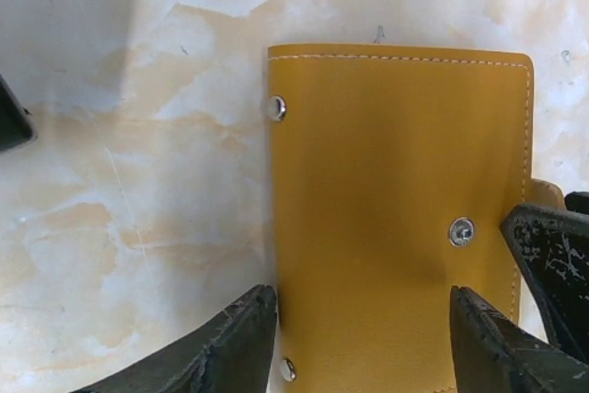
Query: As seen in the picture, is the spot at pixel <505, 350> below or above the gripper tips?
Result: Below
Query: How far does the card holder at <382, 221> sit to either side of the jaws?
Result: Right by 0.7 cm
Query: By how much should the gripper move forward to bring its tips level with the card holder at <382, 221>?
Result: About 1.9 cm
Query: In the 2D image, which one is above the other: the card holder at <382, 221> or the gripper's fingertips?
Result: The card holder at <382, 221>
